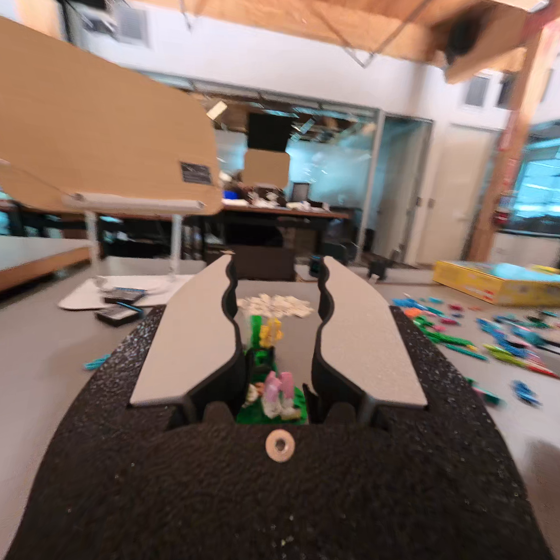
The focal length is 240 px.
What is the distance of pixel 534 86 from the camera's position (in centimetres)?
272.6

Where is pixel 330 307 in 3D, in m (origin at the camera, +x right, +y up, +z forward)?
(0.019, -0.011, 0.094)

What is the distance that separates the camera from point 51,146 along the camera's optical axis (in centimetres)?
32.3

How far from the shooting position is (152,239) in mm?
2203

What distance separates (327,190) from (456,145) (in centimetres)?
236.2

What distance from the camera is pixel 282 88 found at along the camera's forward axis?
342.2 centimetres

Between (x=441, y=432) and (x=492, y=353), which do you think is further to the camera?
(x=492, y=353)

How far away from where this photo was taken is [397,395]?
6.3cm

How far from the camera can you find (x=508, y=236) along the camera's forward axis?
375.4cm

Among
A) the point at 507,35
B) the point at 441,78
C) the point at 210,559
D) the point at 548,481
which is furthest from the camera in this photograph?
the point at 441,78

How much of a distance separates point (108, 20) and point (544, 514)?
184.94 inches

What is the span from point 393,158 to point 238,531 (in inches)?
217.98

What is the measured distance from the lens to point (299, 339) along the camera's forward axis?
1.127ft

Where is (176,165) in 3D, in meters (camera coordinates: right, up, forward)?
(-0.196, 0.217, 0.457)

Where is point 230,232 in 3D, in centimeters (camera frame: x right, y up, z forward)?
(-42.0, 40.0, 204.6)

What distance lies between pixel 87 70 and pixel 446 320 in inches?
27.60

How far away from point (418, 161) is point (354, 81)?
1.70 m

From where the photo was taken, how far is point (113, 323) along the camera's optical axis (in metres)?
0.33

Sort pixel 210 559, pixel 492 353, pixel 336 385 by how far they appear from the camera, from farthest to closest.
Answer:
pixel 492 353, pixel 336 385, pixel 210 559

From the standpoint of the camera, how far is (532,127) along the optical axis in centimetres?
397.9

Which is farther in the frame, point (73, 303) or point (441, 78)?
point (441, 78)

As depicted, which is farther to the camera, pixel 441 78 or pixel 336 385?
pixel 441 78

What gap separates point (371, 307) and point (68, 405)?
26.3 cm
